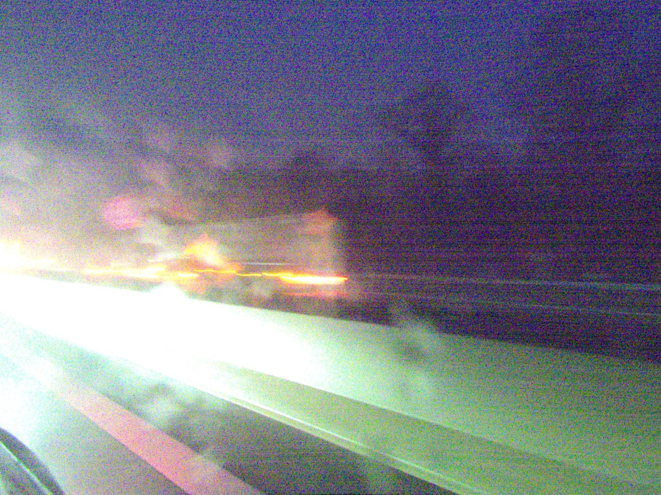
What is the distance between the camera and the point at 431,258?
39484 mm

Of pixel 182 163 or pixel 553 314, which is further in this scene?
pixel 553 314

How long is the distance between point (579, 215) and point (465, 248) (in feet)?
32.1

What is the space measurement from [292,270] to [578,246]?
23.2 meters

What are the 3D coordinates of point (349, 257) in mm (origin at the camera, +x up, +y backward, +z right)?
(-527, -22345, 1055)

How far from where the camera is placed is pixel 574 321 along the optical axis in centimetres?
378

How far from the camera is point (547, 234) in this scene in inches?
1077

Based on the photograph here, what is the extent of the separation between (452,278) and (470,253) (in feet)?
25.4

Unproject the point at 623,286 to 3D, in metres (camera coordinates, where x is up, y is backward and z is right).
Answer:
(-2.22, -23.64, 17.28)

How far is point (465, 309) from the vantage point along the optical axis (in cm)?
451

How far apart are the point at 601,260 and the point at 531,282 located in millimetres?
7275

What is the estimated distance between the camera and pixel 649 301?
2281 centimetres

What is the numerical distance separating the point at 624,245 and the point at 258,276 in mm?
27246

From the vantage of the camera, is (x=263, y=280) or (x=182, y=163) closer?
(x=182, y=163)

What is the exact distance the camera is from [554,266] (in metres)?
31.4

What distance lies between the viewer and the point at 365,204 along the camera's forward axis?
4309cm

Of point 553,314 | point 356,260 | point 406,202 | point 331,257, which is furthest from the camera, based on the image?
point 406,202

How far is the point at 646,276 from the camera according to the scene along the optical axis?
2671 cm

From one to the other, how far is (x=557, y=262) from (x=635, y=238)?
17.6ft

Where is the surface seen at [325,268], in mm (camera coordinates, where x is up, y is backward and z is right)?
(-1021, -20537, -223)

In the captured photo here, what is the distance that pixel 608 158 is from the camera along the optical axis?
2786cm

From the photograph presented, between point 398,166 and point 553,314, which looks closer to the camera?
point 553,314

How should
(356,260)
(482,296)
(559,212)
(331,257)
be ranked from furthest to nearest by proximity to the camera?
(559,212) > (356,260) > (331,257) > (482,296)
